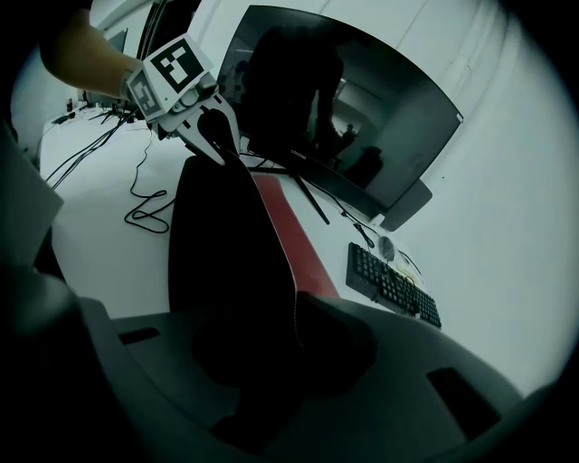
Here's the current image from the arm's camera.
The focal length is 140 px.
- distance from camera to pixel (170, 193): 8.7 inches
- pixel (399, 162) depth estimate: 10.7 inches
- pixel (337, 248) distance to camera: 13.1 inches
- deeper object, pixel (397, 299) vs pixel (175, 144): pixel (175, 144)
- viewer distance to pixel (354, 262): 11.4 inches
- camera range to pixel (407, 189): 11.9 inches
